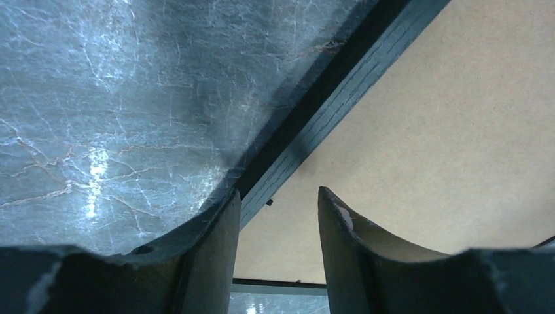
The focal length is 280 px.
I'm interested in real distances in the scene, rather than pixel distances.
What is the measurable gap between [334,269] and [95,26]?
11.5 cm

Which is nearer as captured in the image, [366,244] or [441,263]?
[441,263]

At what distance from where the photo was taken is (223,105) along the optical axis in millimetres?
127

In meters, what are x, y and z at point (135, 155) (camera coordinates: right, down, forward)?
(-0.069, -0.001, 0.133)

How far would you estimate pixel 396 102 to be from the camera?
150mm

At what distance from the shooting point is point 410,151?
181 millimetres

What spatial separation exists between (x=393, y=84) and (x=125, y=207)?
0.16 meters

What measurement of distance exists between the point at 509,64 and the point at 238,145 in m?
0.15

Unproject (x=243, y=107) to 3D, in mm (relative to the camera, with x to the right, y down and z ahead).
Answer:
(-18, -23, 130)

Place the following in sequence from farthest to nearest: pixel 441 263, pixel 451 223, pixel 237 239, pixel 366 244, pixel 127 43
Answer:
pixel 451 223, pixel 237 239, pixel 127 43, pixel 366 244, pixel 441 263

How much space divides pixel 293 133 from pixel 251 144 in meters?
0.02

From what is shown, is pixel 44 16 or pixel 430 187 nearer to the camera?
pixel 44 16

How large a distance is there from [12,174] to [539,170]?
1.152 ft

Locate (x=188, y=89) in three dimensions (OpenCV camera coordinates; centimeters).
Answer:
(-3.9, -2.9, 11.7)

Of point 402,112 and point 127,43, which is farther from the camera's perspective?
point 402,112

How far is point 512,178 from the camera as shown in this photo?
232mm

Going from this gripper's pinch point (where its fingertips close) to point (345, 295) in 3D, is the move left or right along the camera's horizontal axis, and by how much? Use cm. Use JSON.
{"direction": "right", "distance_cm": 2.0}

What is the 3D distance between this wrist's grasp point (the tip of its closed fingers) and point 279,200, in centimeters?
3.4

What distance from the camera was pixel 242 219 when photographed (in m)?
0.17

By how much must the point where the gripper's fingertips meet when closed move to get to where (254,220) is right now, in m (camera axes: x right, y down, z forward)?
(-0.016, 0.024, 0.042)

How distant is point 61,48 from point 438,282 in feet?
0.41

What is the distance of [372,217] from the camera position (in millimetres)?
224

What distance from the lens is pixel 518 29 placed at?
0.448ft

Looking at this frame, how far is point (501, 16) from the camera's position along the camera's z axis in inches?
5.08

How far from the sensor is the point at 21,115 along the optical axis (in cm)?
10.8

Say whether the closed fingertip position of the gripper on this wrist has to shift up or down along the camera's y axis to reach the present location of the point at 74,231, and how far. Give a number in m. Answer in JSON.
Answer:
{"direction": "down", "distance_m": 0.023}

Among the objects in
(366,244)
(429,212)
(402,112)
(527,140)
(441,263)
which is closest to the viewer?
(441,263)
